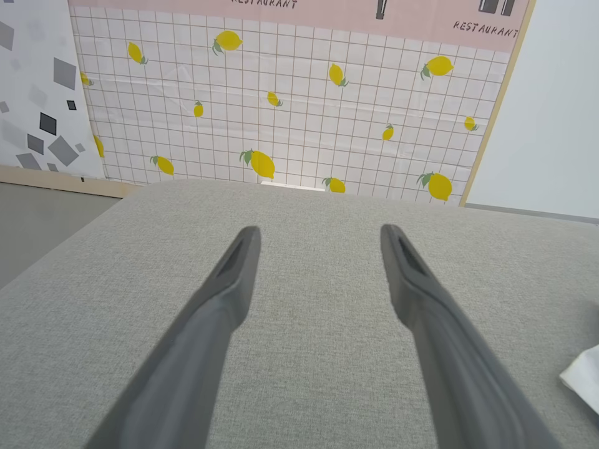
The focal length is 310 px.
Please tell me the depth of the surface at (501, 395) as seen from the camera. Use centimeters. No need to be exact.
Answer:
5 cm.
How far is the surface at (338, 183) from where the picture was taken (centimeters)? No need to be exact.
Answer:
101 cm.
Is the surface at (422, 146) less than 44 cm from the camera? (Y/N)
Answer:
N.
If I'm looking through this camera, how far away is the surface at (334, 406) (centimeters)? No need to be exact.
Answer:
21 cm.
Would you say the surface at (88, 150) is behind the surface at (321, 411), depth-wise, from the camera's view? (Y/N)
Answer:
Y.
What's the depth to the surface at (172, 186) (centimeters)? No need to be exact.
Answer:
49 cm.
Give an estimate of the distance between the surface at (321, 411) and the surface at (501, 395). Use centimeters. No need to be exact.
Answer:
18 cm.
